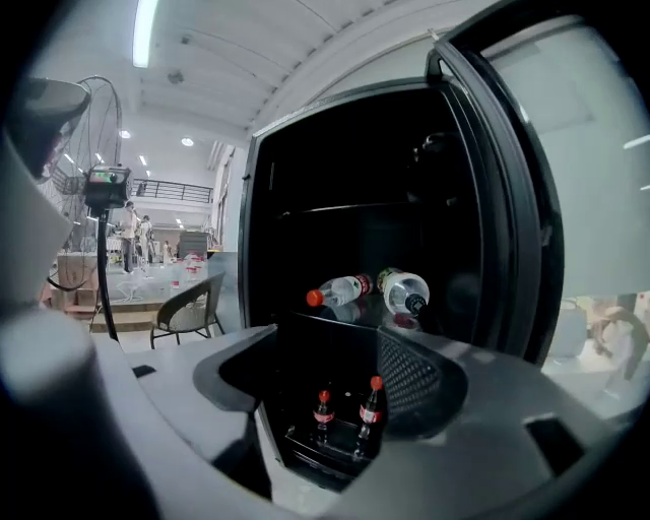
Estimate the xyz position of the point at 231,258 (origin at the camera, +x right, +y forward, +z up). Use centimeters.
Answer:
(-85.4, 122.6, -2.5)

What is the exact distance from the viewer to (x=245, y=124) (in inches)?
81.30

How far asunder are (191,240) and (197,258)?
2.264 ft

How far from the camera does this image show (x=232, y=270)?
1.22 metres

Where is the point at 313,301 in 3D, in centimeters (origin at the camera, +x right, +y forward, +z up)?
(-2.8, 30.1, -9.2)

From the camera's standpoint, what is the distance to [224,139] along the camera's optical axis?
2.05m

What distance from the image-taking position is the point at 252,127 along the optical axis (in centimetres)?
207.2

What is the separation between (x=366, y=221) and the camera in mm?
494

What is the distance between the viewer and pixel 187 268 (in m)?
1.45

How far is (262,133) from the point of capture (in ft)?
0.83

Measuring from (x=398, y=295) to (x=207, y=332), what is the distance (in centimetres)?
103.8

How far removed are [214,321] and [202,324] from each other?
17.5 centimetres

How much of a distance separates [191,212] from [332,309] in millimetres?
7849

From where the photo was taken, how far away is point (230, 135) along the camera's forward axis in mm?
2054

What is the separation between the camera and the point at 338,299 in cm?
33.6

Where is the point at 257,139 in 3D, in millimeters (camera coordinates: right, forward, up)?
(-145, 257, 242)
